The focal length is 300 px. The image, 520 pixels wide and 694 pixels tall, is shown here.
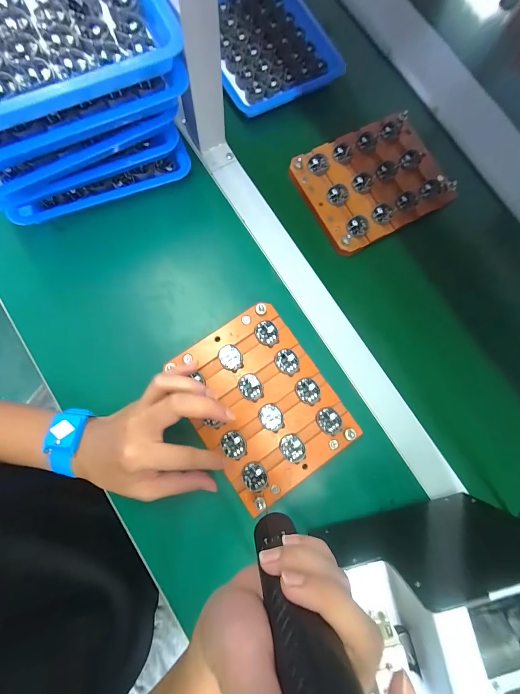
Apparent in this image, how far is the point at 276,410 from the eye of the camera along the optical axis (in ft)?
1.085

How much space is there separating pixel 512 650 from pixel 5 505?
402mm

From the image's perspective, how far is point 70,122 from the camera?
0.878ft

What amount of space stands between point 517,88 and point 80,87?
2.473 feet

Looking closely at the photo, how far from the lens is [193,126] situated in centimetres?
41.7

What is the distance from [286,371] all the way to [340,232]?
7.69 inches

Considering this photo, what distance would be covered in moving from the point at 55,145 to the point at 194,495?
1.263ft

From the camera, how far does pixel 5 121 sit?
243 mm

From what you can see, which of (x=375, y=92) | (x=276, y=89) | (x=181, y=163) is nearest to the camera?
(x=181, y=163)

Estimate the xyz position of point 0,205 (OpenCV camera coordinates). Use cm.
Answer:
(-27.4, -14.9, 31.7)

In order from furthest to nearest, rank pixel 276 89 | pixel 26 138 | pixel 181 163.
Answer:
pixel 276 89
pixel 181 163
pixel 26 138

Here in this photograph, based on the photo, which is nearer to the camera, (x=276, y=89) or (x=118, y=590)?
(x=118, y=590)

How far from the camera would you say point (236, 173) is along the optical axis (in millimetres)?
402

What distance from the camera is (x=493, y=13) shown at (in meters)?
0.820

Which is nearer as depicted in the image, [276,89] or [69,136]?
[69,136]

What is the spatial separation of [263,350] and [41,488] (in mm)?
246

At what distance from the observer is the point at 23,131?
26.8 cm

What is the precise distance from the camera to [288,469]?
32.4 centimetres

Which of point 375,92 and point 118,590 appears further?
point 375,92

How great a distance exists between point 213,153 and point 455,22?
1.083 m

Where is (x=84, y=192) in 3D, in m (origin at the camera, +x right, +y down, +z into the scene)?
(-0.215, -0.189, 0.369)

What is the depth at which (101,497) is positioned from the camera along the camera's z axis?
1.029ft

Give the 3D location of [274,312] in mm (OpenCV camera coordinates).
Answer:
(16, -40, 350)
